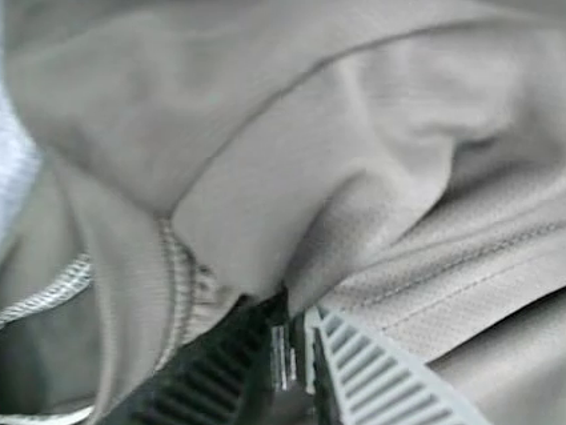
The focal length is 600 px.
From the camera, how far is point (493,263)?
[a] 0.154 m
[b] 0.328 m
[a]

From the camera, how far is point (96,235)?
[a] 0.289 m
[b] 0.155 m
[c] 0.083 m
[b]

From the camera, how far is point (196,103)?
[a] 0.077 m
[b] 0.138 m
[b]

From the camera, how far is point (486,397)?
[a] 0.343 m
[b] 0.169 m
[b]

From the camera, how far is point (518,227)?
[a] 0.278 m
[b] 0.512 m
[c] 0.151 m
[c]

